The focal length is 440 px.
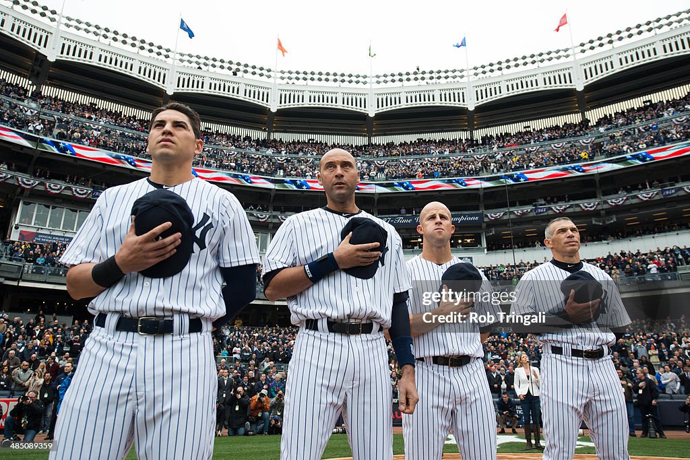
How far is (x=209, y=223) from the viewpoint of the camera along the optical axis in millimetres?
2287

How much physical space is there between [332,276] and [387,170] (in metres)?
36.2

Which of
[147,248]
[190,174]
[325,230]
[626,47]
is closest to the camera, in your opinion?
[147,248]

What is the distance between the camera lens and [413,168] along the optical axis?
38.3 m

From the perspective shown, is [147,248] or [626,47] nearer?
[147,248]

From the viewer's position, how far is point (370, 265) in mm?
2822

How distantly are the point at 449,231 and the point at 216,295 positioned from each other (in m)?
2.54

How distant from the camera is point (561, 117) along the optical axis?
4222 centimetres

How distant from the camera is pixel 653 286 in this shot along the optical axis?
22219 mm

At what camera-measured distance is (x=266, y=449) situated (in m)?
8.64

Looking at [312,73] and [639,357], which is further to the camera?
[312,73]

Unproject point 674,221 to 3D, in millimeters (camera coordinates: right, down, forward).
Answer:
(24945, -612, 33062)

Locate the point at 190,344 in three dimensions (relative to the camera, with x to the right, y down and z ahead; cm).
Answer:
(-73, 54, 206)

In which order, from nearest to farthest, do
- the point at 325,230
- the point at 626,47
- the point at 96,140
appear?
the point at 325,230
the point at 96,140
the point at 626,47

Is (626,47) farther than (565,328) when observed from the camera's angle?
Yes

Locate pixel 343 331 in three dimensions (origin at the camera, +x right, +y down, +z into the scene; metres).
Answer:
(-0.01, 0.62, 2.66)

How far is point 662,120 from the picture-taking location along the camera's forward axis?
34531 mm

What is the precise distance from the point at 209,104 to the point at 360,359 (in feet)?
145

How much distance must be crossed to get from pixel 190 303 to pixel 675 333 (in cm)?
2060

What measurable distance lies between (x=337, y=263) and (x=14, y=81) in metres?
44.8

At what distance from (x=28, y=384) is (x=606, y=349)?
1175cm

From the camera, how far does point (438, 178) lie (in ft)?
119

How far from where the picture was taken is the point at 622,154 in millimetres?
32781
